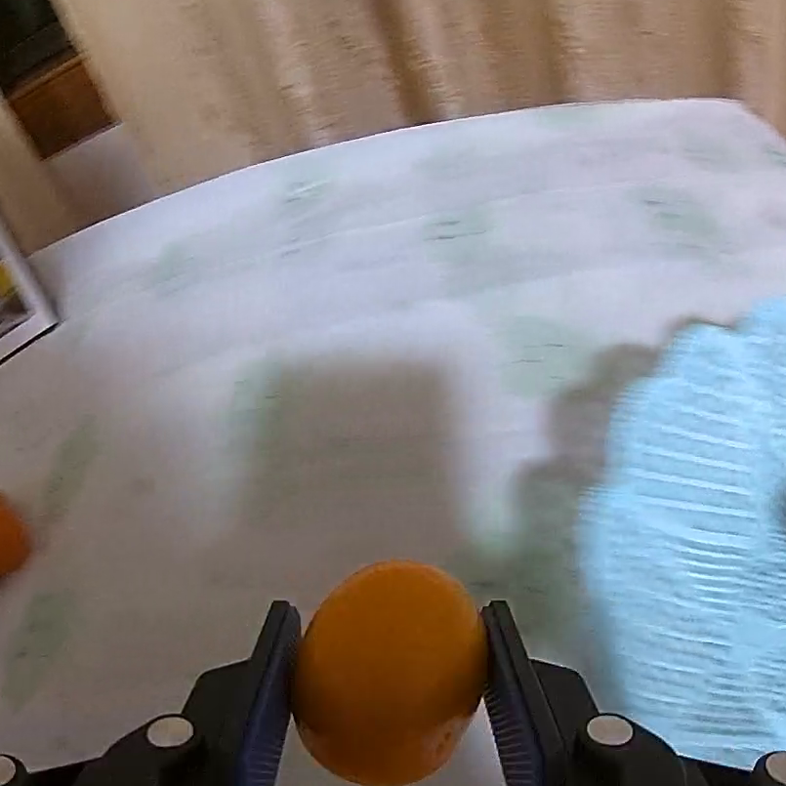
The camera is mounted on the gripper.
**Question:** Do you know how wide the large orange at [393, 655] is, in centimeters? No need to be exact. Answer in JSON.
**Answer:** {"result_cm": 3}

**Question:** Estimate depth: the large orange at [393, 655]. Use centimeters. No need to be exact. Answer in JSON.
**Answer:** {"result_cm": 10}

